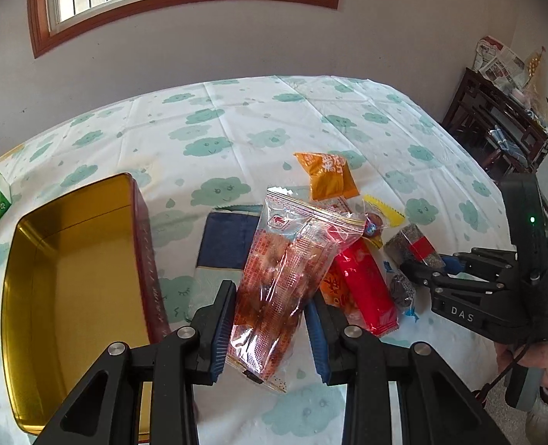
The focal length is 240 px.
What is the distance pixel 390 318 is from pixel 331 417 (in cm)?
9.4

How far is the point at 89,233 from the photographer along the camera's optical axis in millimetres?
216

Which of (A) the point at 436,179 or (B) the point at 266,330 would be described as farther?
(A) the point at 436,179

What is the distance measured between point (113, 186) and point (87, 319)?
5.42 inches

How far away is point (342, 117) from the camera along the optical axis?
1.344 feet

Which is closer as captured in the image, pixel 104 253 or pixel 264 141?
pixel 104 253

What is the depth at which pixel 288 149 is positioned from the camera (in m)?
0.325

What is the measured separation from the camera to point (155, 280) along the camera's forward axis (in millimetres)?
183

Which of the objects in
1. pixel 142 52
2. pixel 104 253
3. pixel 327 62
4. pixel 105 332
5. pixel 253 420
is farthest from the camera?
pixel 327 62

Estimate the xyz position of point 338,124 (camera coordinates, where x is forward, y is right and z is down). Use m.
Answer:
(0.388, 0.114, -0.174)

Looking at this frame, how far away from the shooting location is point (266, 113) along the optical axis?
0.387 m

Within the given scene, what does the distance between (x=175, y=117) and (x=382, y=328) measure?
0.425 metres

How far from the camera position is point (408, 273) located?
199 mm

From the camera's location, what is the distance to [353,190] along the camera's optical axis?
28.3 centimetres

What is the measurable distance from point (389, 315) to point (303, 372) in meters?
0.082

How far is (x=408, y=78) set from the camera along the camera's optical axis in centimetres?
131.2

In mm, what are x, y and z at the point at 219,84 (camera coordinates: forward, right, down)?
(468, -123, -314)

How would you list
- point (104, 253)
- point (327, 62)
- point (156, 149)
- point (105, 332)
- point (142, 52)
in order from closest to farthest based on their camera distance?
1. point (105, 332)
2. point (104, 253)
3. point (156, 149)
4. point (142, 52)
5. point (327, 62)

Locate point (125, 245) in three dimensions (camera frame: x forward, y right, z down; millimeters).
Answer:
(214, -155, 24)

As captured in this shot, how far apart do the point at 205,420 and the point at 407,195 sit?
0.346 metres

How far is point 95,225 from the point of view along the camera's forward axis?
220mm

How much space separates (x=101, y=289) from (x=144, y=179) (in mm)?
151

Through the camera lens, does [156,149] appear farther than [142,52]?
No
